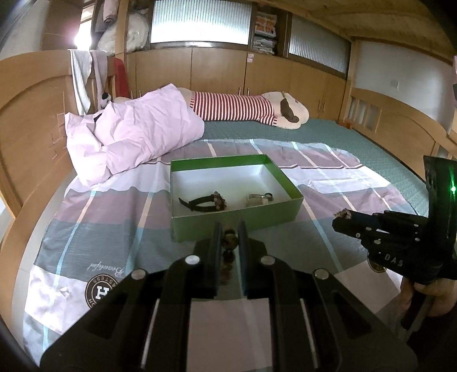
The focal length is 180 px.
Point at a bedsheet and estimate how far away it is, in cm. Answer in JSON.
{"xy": [111, 229], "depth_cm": 31.8}
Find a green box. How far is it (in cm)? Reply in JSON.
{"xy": [237, 176], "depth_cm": 51.2}
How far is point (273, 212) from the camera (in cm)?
34.7
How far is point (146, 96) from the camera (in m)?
0.616
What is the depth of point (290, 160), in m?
0.645
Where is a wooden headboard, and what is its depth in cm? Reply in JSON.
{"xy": [368, 119], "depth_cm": 112.4}
